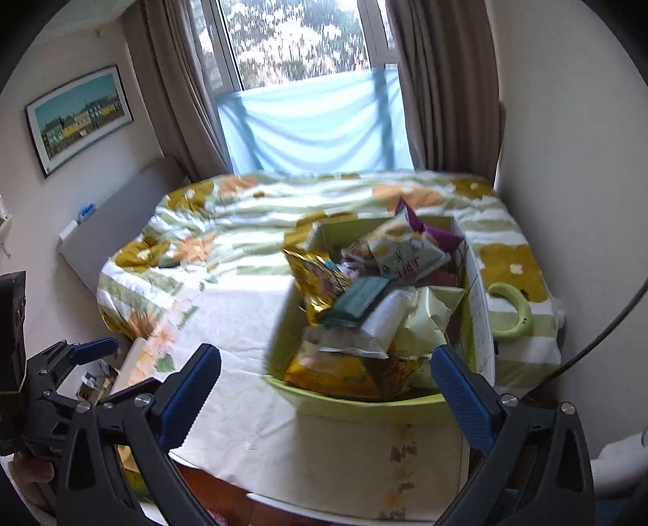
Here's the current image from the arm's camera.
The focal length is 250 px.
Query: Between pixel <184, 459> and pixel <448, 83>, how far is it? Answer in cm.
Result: Around 168.1 centimeters, point to point.
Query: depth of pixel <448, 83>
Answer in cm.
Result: 87.6 centimeters, roughly.
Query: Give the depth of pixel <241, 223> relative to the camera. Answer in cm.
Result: 112.9 centimeters or so.
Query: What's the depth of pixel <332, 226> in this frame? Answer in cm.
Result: Close to 44.6 centimeters.
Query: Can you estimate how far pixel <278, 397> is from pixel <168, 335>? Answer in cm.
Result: Around 32.7 centimeters, point to point.
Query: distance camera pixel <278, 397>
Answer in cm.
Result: It's about 35.2 centimeters away.
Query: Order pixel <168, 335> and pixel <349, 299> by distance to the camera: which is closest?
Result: Pretty sure it's pixel <349, 299>.
